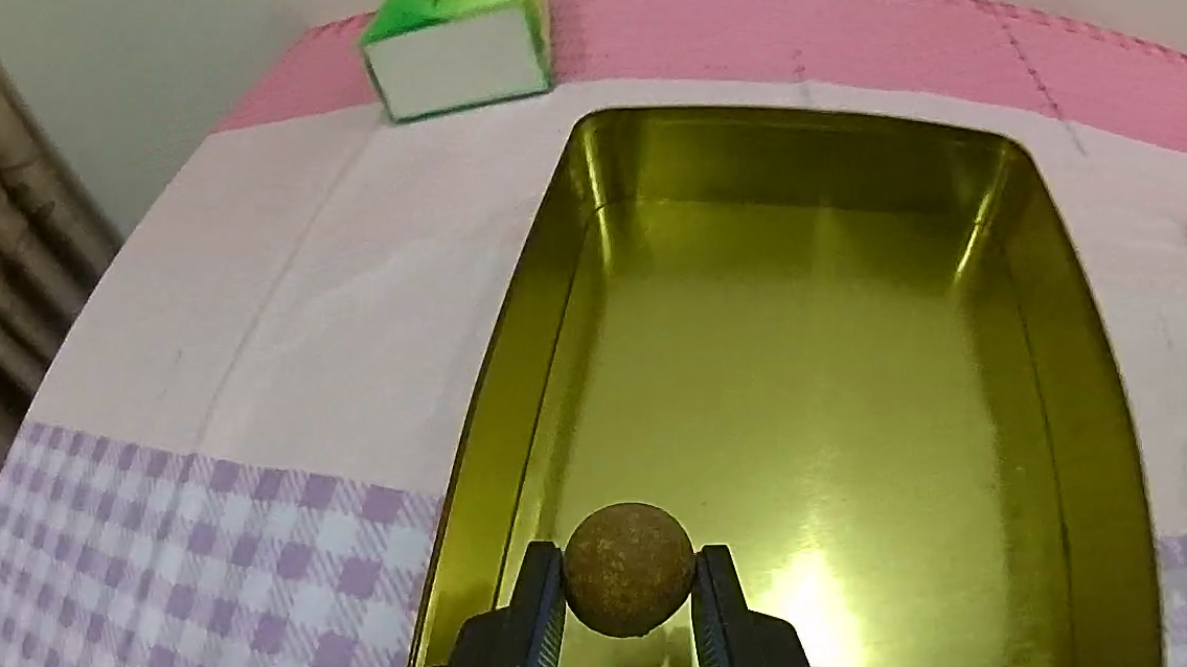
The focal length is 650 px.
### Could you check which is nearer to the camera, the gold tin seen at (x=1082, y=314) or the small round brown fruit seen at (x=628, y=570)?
I'd say the small round brown fruit.

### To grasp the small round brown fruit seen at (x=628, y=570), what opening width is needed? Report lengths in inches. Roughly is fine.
Looks like 1 in.

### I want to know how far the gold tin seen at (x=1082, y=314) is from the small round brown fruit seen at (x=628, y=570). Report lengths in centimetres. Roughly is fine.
Looks like 16 cm.

